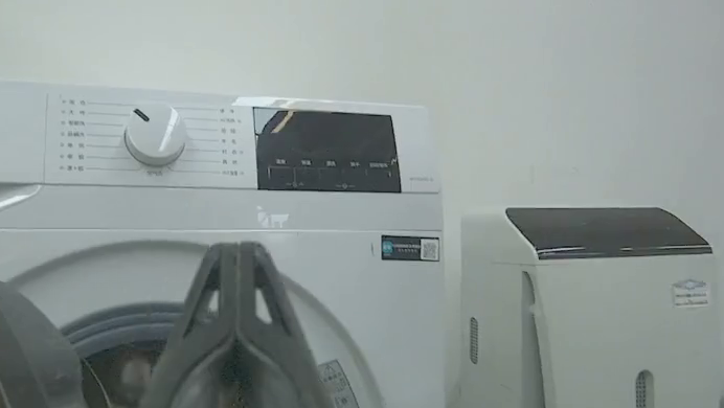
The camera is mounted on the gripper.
> how far away is the surface at (518, 176) from the camera in this shot
Measured from the camera, the surface at (518, 176) is 1.226 metres away.
> How far into the scene is the surface at (640, 273), counting from the camera?
The estimated depth of the surface at (640, 273) from the camera is 0.888 metres.
> closer to camera: the surface at (557, 180) or the surface at (47, 208)?
Between the surface at (557, 180) and the surface at (47, 208), the one more in the foreground is the surface at (47, 208).
> From the camera, how far is the surface at (586, 284)?
The surface at (586, 284) appears at a camera distance of 0.846 metres.
> Tell me the distance from the viewpoint to the surface at (482, 353).
The surface at (482, 353) sits 0.946 metres from the camera.
> The surface at (686, 226) — depth?
The distance from the camera to the surface at (686, 226) comes out to 0.967 metres.
